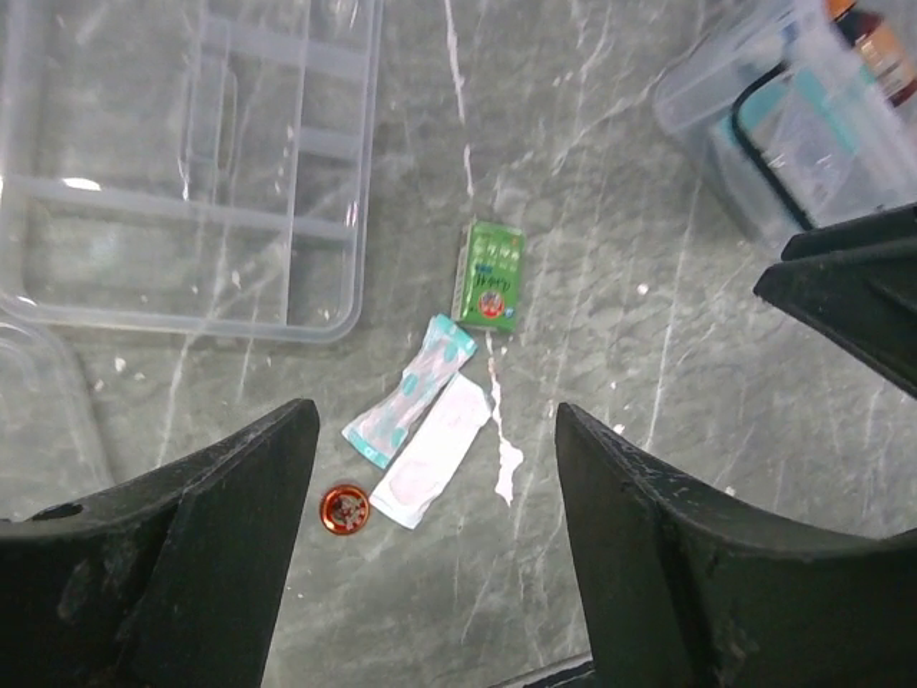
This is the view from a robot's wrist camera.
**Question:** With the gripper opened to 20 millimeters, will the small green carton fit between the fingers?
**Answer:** Nope.

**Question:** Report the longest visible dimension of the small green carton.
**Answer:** Roughly 58 millimeters.

